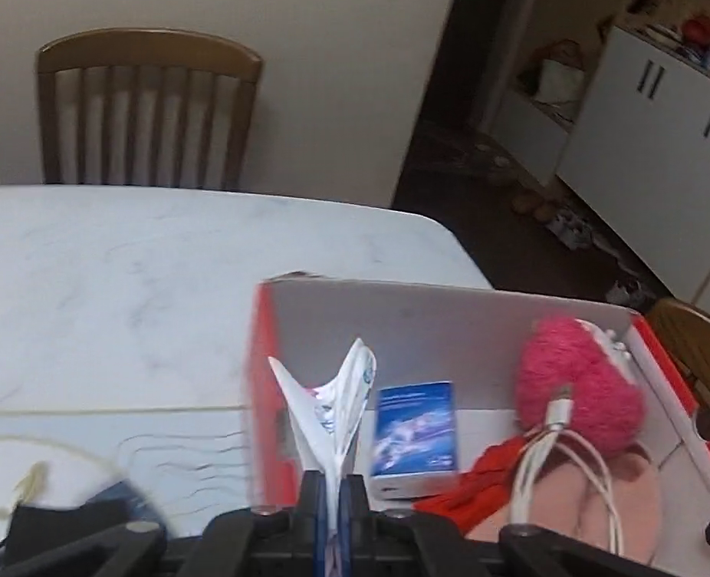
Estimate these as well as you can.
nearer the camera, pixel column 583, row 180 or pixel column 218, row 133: pixel column 218, row 133
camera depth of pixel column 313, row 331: 13 inches
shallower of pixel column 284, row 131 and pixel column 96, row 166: pixel column 96, row 166
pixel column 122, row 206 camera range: 21 inches
